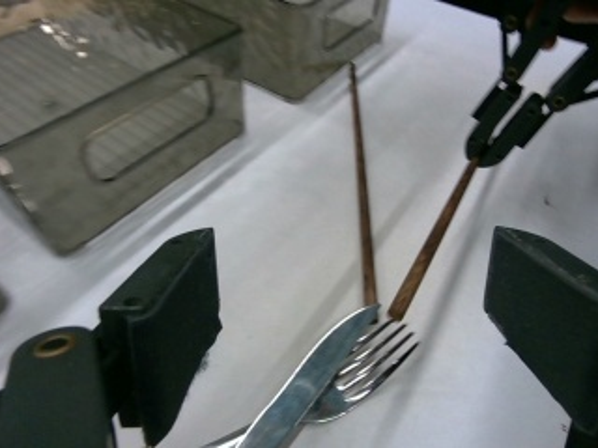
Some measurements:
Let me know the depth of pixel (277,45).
About 296mm
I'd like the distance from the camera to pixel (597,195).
About 272mm
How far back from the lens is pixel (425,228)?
About 248mm
